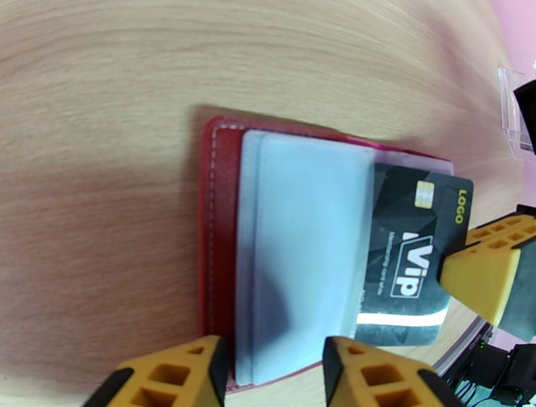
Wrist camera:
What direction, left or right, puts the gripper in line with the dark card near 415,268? right
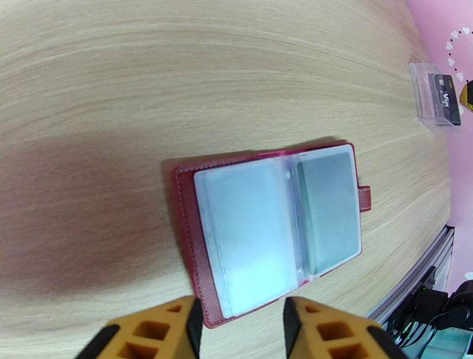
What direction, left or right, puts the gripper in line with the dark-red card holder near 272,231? right
